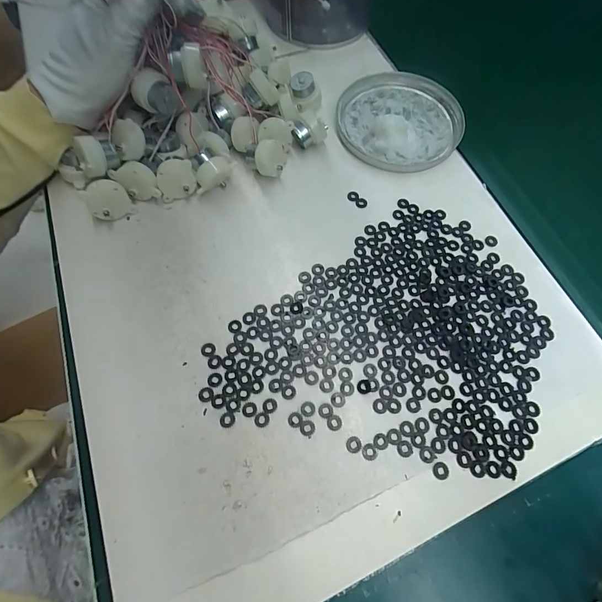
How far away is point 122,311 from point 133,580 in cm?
17.1

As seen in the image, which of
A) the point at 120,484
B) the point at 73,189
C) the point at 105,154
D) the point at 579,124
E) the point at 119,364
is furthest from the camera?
the point at 579,124

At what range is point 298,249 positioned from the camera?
302mm

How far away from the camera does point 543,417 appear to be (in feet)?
0.820

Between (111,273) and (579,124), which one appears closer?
(111,273)

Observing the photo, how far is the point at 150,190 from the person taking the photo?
0.307 m

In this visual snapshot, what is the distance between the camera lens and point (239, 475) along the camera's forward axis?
0.241 meters

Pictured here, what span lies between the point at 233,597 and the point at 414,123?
0.413 meters

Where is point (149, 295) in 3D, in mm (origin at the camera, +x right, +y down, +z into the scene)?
(-120, -5, 284)

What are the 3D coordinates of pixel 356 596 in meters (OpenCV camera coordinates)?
(0.034, 0.176, 0.218)

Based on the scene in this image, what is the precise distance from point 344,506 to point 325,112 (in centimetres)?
34.5

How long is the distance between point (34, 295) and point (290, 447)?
0.422 metres

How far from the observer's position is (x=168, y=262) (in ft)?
0.972

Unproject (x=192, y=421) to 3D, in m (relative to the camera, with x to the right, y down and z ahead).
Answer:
(-0.075, 0.083, 0.252)

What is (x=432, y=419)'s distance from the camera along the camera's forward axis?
252 millimetres

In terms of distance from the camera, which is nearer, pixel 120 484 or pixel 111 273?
pixel 120 484

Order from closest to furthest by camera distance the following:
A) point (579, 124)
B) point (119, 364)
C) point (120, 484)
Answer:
point (120, 484) < point (119, 364) < point (579, 124)

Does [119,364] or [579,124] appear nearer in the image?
[119,364]

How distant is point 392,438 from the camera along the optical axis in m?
0.247

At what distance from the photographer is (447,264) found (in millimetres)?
294

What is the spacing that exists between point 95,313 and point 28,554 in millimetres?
150

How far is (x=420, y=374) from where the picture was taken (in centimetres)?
26.3

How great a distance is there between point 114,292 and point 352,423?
209mm
